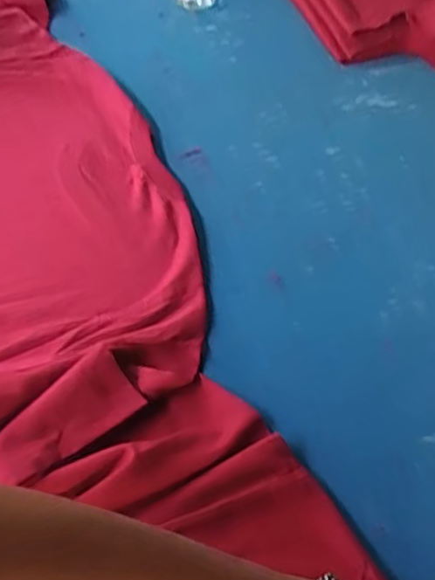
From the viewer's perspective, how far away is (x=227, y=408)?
0.51 metres

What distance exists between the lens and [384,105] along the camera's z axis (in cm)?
86.5

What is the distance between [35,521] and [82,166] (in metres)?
0.62

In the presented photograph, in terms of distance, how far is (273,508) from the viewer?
43.7 cm

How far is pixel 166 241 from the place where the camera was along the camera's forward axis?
674 millimetres

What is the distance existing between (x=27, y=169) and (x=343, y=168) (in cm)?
38.7

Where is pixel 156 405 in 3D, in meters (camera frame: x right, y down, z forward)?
(-0.054, 0.105, 0.505)

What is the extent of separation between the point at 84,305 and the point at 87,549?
0.41 m

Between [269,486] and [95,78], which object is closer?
[269,486]

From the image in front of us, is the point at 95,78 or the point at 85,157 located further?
the point at 95,78

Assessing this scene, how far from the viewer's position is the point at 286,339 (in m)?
0.57

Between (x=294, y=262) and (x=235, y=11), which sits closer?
(x=294, y=262)

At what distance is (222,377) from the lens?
1.786 feet

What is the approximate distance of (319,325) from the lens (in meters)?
0.59

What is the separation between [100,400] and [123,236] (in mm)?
236

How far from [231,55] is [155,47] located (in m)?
0.16

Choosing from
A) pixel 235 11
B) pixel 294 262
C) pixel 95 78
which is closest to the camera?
pixel 294 262

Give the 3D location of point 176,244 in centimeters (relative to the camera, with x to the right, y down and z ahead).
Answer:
(-4.4, -4.2, 67.1)

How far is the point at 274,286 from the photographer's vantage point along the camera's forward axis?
0.62 meters

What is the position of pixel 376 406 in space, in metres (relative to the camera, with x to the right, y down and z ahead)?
(0.148, 0.109, 0.520)

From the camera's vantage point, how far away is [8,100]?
87.9cm

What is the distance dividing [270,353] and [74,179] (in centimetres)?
36.1

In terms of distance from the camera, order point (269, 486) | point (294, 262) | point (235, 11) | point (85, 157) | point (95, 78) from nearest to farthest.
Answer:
point (269, 486), point (294, 262), point (85, 157), point (95, 78), point (235, 11)
